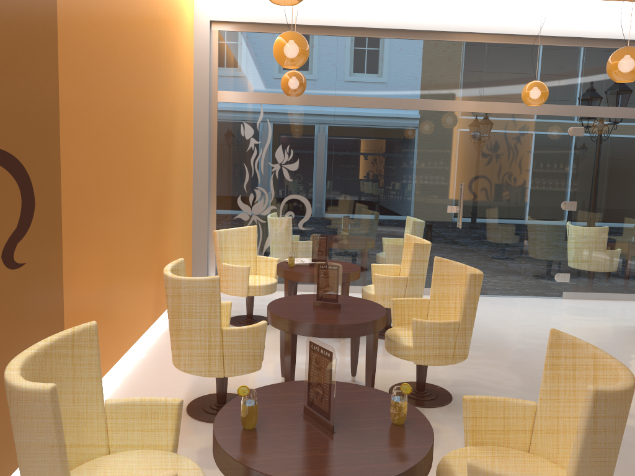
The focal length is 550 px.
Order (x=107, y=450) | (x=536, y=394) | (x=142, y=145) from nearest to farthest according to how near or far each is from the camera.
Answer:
(x=107, y=450)
(x=536, y=394)
(x=142, y=145)

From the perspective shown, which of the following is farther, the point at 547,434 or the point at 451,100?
the point at 451,100

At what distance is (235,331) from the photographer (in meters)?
3.44

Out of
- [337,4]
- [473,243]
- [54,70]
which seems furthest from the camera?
[473,243]

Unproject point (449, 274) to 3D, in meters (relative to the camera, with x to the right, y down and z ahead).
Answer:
(1.04, 0.29, 4.35)

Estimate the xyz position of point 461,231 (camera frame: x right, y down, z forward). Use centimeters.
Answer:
(197, -9, 752)

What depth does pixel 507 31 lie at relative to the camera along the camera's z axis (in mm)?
7110

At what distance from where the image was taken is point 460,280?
4260 millimetres

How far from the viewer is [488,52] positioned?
722 cm

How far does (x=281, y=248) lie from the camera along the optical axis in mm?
7463

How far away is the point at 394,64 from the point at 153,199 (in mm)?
3736

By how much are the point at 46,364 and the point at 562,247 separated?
7060mm

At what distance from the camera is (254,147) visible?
728 centimetres

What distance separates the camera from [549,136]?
7385mm

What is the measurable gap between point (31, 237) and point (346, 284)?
311 cm

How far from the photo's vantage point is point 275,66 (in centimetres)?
716

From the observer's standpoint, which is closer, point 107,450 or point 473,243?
point 107,450

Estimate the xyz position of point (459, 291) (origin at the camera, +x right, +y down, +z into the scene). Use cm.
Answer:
(110, 41, 425)

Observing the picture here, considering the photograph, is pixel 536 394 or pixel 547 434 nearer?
pixel 547 434

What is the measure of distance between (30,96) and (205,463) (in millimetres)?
2202

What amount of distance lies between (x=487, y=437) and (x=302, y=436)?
3.11ft

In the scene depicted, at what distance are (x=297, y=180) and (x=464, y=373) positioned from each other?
3624mm

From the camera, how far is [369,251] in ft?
24.6
